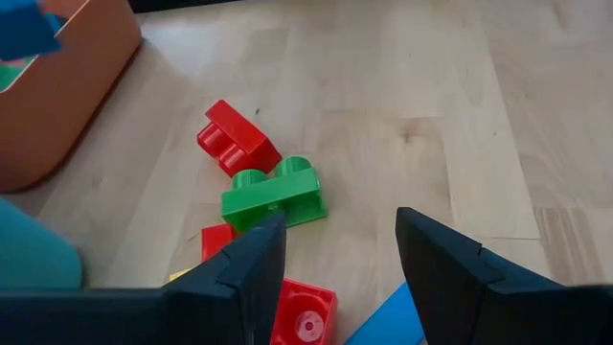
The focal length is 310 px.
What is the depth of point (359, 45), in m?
0.299
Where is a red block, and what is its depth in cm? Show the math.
Pixel: (235, 143)
Edges: (218, 161), (254, 126)
Size in the image = sqrt((254 - 218)**2 + (161 - 126)**2) = 50 px
Physical size ~ 3.6 cm
Depth = focal length * physical size / size in the image = 310 * 3.6 / 50 = 22.3 cm
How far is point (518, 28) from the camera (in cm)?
27.2
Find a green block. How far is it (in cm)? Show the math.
Pixel: (262, 195)
Edges: (221, 211), (319, 183)
Size in the image = sqrt((319 - 221)**2 + (211 - 183)**2) = 102 px
Physical size ~ 6.3 cm
Depth = focal length * physical size / size in the image = 310 * 6.3 / 102 = 19.1 cm
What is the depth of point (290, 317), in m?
0.156
